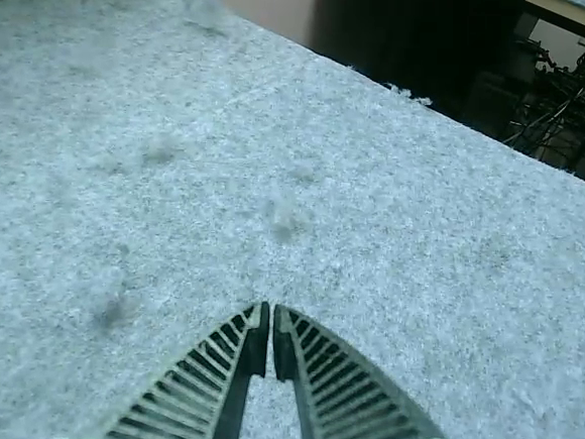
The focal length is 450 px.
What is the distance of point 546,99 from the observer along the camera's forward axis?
168.5 cm

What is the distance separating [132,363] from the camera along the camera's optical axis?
187 millimetres

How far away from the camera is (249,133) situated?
31.0 cm

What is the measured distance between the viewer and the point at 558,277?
0.887 ft

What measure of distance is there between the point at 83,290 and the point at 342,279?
4.90 inches

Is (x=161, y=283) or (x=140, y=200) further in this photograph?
(x=140, y=200)

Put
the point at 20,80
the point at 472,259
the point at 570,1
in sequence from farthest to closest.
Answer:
the point at 570,1
the point at 20,80
the point at 472,259

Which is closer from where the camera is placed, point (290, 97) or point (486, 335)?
point (486, 335)

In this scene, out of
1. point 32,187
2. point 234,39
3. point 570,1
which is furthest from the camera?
point 570,1

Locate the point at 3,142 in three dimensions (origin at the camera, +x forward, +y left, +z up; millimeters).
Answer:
(261, 163, 43)

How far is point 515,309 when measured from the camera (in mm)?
247

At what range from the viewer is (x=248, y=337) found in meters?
0.116

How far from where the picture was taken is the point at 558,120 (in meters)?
1.689

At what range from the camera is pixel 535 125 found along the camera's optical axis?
1724 mm

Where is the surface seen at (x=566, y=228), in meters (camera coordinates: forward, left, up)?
(0.304, -0.185, -0.006)

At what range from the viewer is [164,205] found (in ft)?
0.822

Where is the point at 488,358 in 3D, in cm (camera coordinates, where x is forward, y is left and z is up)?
(22.2, -9.7, -6.9)

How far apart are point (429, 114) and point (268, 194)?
178mm

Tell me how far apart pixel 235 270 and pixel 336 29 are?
99.3 centimetres

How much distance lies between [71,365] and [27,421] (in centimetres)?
2.4

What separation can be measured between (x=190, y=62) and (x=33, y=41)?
0.363 ft

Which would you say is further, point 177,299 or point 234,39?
point 234,39

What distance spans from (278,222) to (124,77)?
0.544 feet
